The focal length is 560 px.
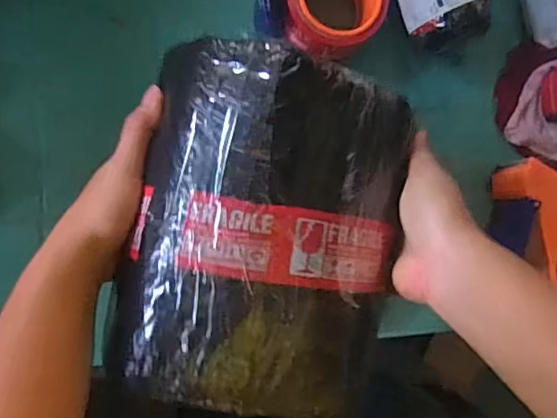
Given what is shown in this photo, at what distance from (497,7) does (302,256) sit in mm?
390

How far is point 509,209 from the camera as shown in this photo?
54.3cm

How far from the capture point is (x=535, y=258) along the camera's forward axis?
51.3 centimetres

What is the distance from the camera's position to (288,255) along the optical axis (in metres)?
0.344

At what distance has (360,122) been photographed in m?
0.357

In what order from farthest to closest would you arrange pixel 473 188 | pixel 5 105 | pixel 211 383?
pixel 473 188 → pixel 5 105 → pixel 211 383

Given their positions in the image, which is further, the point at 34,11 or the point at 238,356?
the point at 34,11

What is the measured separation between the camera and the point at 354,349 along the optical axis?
0.374 meters

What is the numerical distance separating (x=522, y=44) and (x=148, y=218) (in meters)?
0.435

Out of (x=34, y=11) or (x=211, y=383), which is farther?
(x=34, y=11)

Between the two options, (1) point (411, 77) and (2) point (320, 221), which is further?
(1) point (411, 77)

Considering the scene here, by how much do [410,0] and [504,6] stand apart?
12.8 cm

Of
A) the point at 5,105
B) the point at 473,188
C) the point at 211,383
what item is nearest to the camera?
the point at 211,383

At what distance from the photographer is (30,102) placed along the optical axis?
525 millimetres

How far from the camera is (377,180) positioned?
371 millimetres

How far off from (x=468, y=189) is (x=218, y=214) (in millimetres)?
328

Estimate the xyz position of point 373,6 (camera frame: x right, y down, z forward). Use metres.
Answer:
(0.089, -0.189, 0.518)

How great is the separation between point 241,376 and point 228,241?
0.266ft

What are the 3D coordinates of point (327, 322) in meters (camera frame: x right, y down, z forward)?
(0.031, 0.070, 0.354)

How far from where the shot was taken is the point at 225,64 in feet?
1.123

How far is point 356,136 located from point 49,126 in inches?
12.60

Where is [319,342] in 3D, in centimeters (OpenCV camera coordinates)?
(2.5, 8.2, 35.2)

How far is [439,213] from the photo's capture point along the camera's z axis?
347 mm
